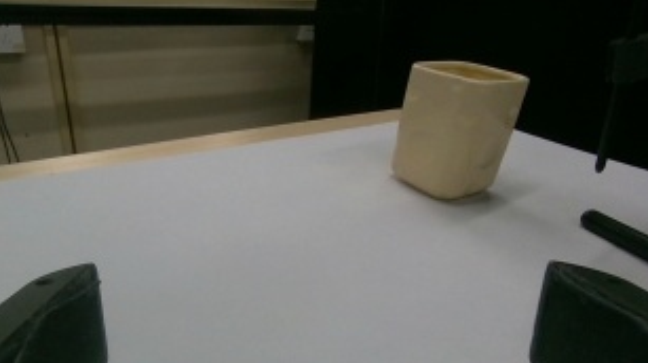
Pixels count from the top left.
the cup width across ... 9.5 centimeters
